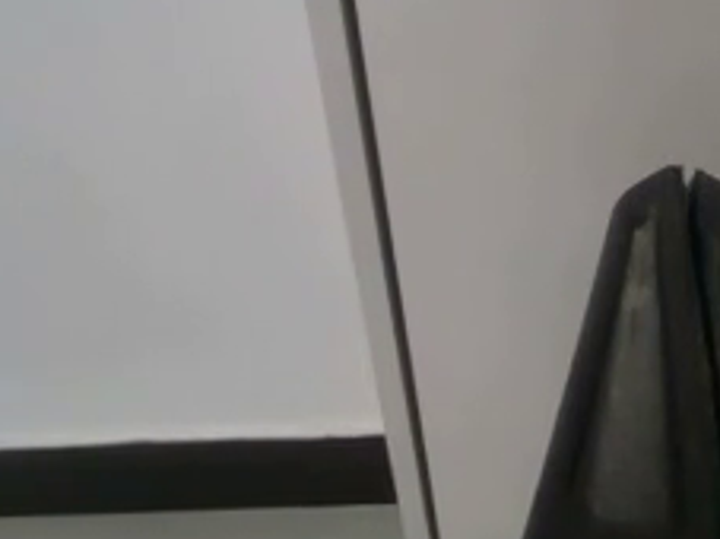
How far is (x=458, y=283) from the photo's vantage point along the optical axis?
0.931 feet

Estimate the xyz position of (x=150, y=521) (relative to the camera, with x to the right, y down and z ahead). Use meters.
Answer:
(-0.135, 0.170, 0.756)

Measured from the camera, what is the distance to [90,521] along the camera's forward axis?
76.6cm

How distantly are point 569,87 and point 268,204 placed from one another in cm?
37.4

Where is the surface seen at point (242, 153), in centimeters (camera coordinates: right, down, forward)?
(-5.9, -6.2, 58.8)

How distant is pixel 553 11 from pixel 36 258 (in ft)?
1.559

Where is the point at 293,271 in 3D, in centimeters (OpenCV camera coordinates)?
(-3.5, 0.1, 63.2)

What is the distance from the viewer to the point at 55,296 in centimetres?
66.8

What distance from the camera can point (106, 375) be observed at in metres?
0.700

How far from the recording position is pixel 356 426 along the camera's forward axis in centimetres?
70.2

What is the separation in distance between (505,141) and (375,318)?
6.4 cm

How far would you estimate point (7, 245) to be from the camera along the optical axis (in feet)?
2.130

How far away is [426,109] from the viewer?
0.252 metres

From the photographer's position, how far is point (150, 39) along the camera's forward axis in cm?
55.6

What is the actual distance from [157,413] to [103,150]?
19.4cm

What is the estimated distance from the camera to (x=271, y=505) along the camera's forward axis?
2.431 feet

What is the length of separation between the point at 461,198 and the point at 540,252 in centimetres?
2.8

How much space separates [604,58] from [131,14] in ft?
1.176
